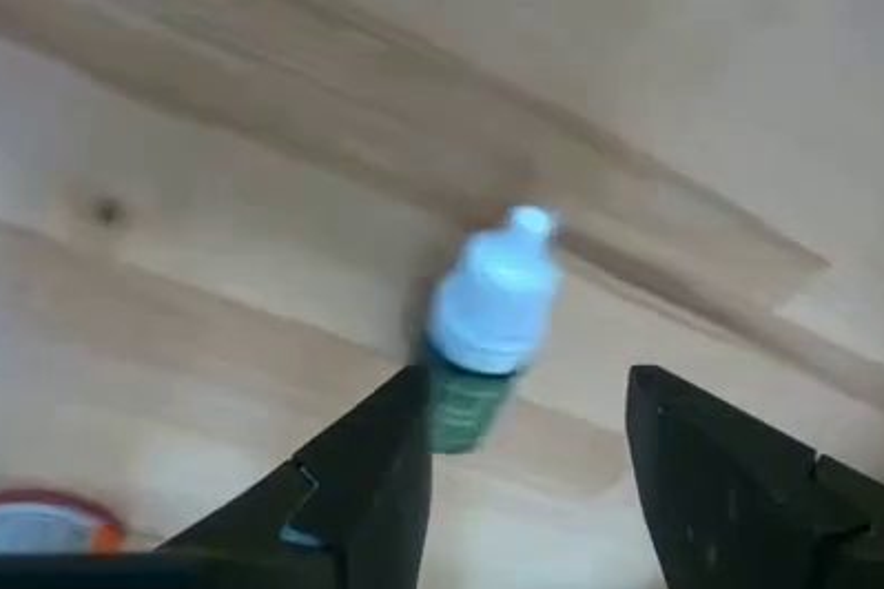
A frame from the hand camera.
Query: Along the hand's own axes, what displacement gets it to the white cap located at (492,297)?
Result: Left 0.8 centimeters, up 1.3 centimeters and forward 1.2 centimeters.
